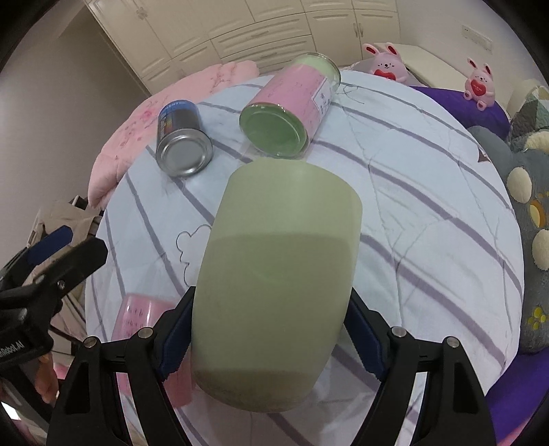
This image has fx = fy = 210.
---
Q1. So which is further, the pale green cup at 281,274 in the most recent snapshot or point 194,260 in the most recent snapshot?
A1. Point 194,260 in the most recent snapshot

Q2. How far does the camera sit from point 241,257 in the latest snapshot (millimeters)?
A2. 82 millimeters

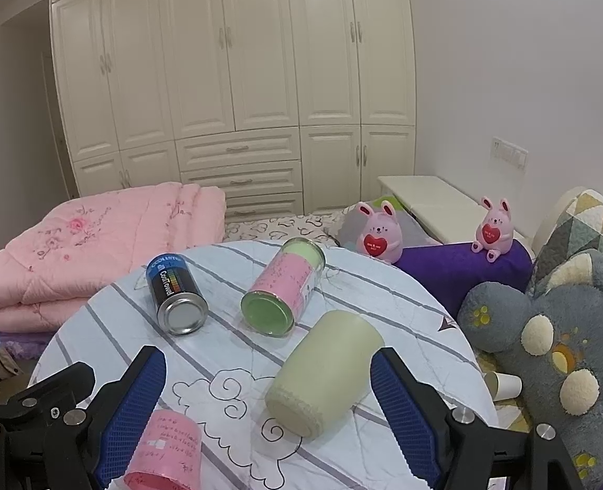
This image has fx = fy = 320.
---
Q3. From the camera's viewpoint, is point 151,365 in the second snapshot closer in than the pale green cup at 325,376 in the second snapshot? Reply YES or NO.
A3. YES

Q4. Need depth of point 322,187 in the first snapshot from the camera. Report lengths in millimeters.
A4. 88 millimeters

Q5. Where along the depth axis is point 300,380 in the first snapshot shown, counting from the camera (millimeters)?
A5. 72 millimeters

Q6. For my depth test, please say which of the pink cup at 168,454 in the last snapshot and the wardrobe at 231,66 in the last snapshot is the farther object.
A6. The wardrobe

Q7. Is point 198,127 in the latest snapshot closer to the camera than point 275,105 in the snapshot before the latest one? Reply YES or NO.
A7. NO

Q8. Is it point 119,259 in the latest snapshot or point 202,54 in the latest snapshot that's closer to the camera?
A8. Point 119,259 in the latest snapshot

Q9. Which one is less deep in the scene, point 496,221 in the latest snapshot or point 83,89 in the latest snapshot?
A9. Point 496,221 in the latest snapshot

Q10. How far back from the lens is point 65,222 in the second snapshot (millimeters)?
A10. 1137 millimeters

